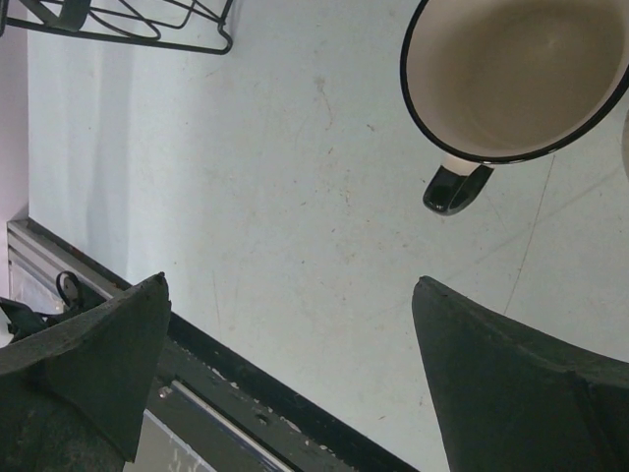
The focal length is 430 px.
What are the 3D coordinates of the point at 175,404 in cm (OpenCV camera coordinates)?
(-16.5, 19.9, 49.2)

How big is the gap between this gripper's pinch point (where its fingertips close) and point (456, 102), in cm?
16.3

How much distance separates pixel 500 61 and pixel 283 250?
0.21 m

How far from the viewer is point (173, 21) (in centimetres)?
40.4

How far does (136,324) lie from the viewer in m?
0.12

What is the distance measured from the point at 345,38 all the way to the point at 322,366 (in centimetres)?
26.4

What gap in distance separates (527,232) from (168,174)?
34.2 centimetres

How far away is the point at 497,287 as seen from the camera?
0.915 feet

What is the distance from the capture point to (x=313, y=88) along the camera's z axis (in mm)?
331

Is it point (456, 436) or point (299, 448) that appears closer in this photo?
point (456, 436)

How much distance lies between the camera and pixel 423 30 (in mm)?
192

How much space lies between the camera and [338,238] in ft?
1.11

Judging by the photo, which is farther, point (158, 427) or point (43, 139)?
point (43, 139)

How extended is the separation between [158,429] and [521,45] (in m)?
0.55

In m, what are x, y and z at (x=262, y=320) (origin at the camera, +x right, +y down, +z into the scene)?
(-0.049, 0.079, 0.398)

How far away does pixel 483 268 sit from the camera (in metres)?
0.28

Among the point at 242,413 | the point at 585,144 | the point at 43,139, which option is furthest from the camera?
the point at 43,139

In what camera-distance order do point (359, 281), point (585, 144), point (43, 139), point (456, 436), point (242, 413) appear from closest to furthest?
point (456, 436)
point (585, 144)
point (359, 281)
point (242, 413)
point (43, 139)

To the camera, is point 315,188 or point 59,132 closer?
point 315,188

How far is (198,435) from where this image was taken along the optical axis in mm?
476

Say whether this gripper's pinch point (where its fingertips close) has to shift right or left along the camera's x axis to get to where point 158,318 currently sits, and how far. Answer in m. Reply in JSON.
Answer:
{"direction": "left", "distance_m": 0.042}

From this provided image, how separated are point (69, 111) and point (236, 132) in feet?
0.99

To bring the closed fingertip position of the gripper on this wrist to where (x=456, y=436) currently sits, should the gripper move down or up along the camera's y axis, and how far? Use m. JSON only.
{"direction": "down", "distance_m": 0.035}

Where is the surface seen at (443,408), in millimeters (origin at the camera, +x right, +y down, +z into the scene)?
(37, 49, 121)

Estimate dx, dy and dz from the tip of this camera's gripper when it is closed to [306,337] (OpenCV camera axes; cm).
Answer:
(0.1, 7.2, 22.4)

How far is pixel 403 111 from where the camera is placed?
0.970 feet
